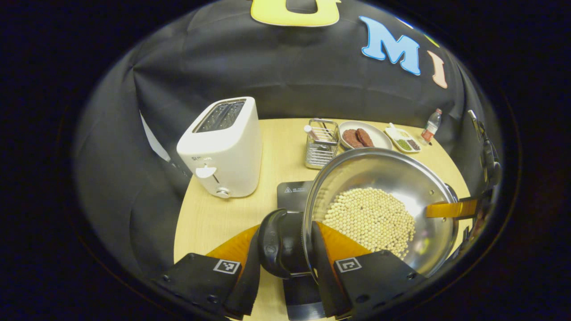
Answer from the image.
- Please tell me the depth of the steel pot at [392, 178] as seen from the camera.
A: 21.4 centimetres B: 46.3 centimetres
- A: 21.4 centimetres
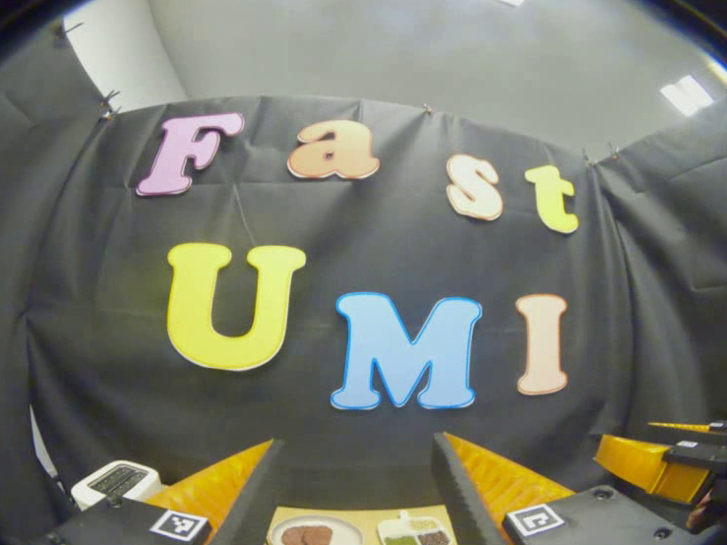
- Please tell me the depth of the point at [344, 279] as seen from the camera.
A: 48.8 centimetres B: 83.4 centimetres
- A: 48.8 centimetres
